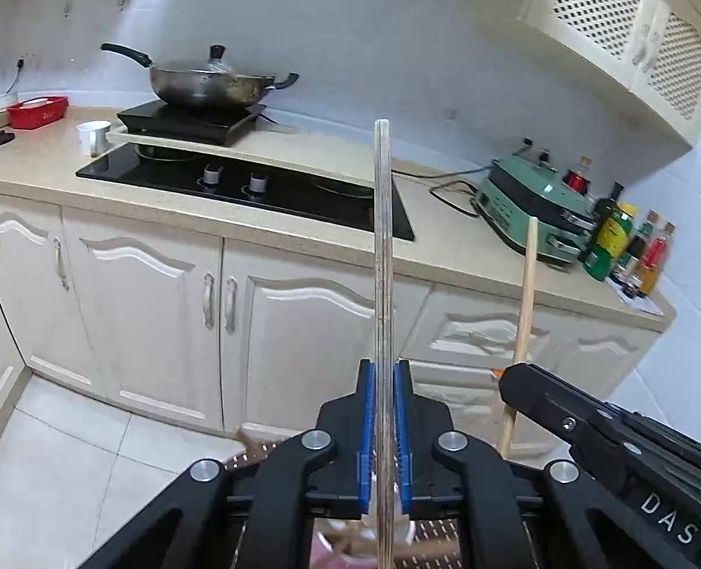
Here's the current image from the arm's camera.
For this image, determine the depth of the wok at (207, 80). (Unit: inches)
Approximately 24.0 in.
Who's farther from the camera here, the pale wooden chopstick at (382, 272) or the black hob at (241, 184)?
The black hob.
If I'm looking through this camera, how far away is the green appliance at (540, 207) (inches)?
Approximately 28.8 in.
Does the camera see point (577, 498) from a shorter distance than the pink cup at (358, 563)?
Yes.
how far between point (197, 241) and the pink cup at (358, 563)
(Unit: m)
Approximately 0.566 m.
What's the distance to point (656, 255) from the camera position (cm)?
Approximately 76.8 cm.
